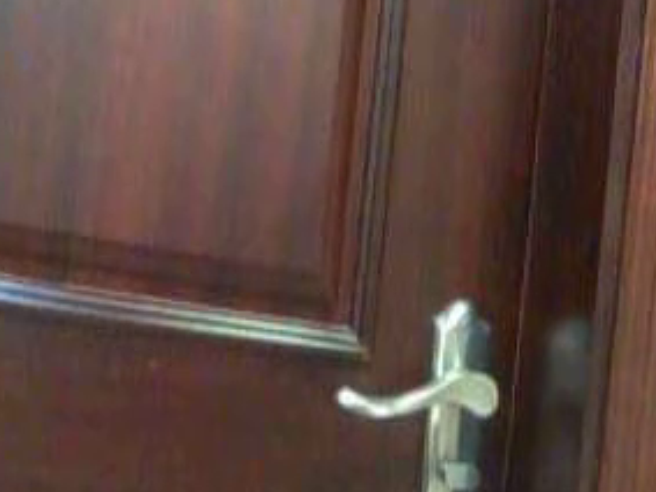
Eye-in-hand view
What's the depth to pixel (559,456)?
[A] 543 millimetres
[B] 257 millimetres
A

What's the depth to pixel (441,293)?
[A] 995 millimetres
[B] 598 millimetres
B

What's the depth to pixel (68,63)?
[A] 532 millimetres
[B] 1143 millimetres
A

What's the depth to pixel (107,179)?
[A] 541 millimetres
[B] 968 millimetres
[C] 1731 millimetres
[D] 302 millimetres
A

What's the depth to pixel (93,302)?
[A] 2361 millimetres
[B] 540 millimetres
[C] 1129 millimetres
B

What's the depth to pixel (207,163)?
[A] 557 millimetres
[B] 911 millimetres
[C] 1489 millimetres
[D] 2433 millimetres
A

